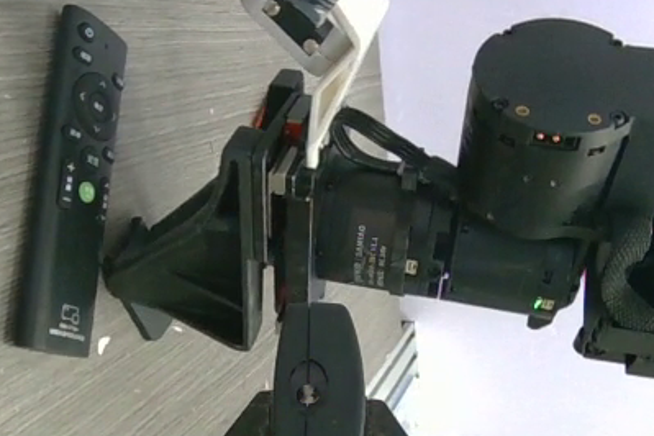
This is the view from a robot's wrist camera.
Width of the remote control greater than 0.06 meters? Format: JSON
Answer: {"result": false}
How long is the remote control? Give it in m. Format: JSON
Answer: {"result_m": 0.150}
